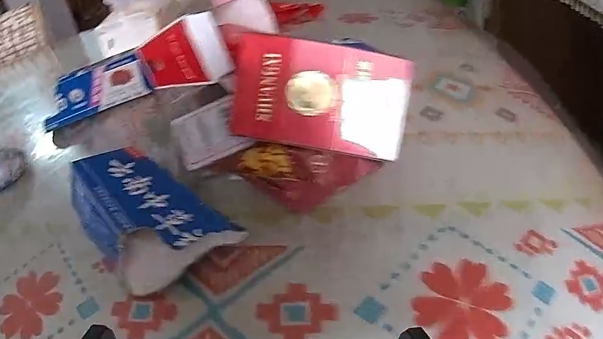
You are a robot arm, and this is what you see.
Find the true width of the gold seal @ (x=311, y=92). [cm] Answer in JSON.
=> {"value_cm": 2.5}
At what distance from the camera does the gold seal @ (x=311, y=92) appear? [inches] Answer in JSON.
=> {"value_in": 6.8}
